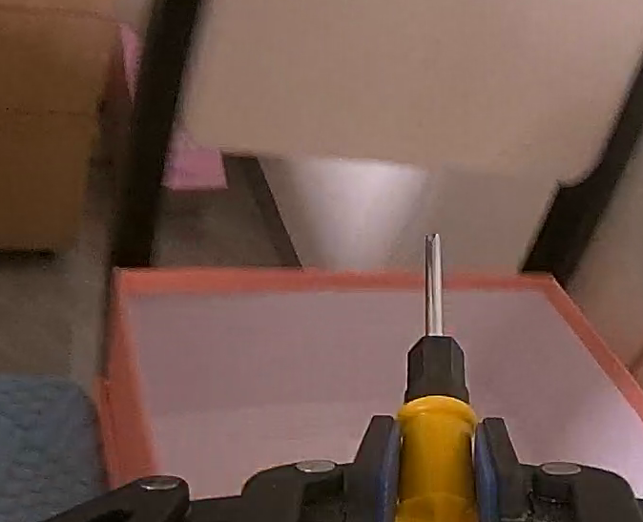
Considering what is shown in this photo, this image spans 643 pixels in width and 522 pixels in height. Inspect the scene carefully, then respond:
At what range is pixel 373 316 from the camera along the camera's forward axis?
0.450m

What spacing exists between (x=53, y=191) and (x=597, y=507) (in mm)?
998

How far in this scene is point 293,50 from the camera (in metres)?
0.349

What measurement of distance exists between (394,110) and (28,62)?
628 millimetres

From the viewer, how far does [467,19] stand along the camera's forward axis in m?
0.374

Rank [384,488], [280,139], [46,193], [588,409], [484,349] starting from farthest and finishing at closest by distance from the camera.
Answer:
1. [46,193]
2. [484,349]
3. [588,409]
4. [280,139]
5. [384,488]

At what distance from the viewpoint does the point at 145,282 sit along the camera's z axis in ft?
1.206

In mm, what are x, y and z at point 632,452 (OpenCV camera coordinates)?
(196, 124, 414)

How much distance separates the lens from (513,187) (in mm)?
608

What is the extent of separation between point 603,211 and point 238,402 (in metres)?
0.300

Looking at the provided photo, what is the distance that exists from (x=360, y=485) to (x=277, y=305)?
1.015 ft

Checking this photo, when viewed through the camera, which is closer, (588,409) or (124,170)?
(124,170)

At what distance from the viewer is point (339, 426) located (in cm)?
48.0

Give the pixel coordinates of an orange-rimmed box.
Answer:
(593, 328)

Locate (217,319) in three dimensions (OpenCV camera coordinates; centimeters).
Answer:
(-5.9, 3.2, 40.1)

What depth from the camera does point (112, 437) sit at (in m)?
0.399

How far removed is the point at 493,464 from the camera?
116 mm

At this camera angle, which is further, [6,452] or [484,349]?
[484,349]
